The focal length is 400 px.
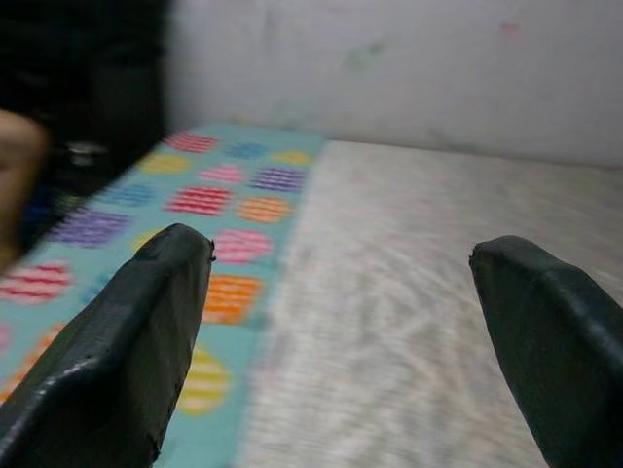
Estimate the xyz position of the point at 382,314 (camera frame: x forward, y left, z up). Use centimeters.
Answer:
(64.0, -11.2, -13.6)

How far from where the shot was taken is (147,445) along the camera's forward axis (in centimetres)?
6.9

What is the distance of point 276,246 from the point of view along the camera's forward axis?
790mm

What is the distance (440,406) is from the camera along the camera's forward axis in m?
0.50

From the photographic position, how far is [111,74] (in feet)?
3.52

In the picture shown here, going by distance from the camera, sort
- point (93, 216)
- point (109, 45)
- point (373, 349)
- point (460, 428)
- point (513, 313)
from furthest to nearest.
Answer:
point (109, 45) → point (93, 216) → point (373, 349) → point (460, 428) → point (513, 313)

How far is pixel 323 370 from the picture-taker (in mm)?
540

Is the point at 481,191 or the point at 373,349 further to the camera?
the point at 481,191

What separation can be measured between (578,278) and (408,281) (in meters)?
0.66

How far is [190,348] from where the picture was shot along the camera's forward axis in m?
0.09

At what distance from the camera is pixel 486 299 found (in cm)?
9.8

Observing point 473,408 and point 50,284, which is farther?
point 50,284

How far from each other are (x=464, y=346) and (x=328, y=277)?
0.25 m

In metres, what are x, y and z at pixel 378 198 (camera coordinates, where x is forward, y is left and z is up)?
(0.992, -0.165, 0.080)

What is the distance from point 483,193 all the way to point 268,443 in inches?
33.44

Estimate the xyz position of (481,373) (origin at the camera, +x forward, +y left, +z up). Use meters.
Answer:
(0.546, -0.233, -0.198)

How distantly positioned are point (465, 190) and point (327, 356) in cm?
69.3

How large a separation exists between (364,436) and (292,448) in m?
0.09

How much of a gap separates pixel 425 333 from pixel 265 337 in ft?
0.80

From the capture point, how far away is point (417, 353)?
573 mm

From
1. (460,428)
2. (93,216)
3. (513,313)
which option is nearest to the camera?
(513,313)

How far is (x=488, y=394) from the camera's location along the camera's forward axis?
1.701 ft
